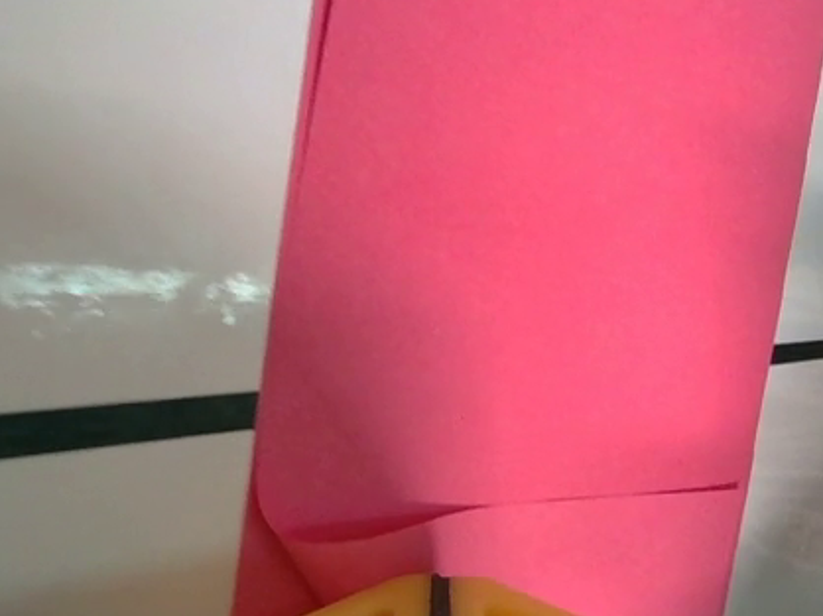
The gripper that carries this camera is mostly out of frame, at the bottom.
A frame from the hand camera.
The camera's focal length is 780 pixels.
measured fingertip distance to the pink sheet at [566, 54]: 7 cm
